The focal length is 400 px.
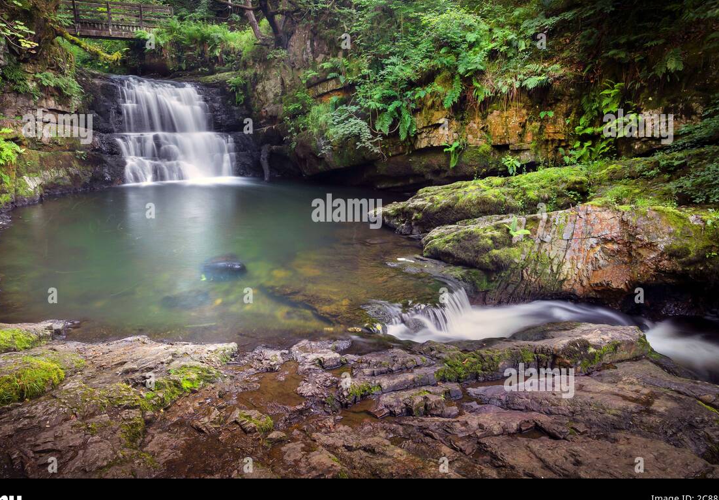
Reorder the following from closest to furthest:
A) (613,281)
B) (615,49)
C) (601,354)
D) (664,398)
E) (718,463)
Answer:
(718,463)
(664,398)
(601,354)
(613,281)
(615,49)

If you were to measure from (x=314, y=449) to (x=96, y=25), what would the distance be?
21287 mm

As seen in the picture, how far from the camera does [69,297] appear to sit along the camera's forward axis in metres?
6.33

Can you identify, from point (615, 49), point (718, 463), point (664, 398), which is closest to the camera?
point (718, 463)

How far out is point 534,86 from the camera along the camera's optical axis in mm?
9957

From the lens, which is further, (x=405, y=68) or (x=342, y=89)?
(x=342, y=89)

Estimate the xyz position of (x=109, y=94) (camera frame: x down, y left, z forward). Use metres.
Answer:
(-6.24, 10.08, 15.54)

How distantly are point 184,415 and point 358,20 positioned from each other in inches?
586

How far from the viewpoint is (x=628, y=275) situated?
20.6 ft

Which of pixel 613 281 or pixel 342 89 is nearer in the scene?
pixel 613 281

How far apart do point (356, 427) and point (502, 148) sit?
31.2 ft

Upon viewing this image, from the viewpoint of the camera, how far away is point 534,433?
11.1 feet

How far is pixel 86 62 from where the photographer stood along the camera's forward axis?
19781mm

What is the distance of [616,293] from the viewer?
6392 mm

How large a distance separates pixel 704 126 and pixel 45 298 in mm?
11453

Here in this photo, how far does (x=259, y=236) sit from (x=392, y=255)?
3.57m

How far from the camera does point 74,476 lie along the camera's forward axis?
2565mm

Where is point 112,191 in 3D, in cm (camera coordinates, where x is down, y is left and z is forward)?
(-209, 879, 1381)

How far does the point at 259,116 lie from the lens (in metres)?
17.5

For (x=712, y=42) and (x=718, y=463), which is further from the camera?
(x=712, y=42)
